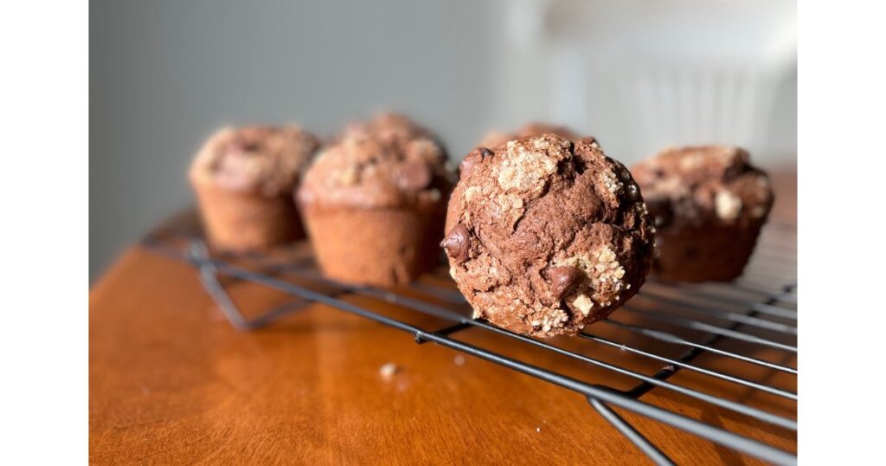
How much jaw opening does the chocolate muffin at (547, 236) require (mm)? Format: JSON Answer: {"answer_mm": 72}
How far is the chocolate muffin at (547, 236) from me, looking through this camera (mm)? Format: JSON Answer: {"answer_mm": 232}
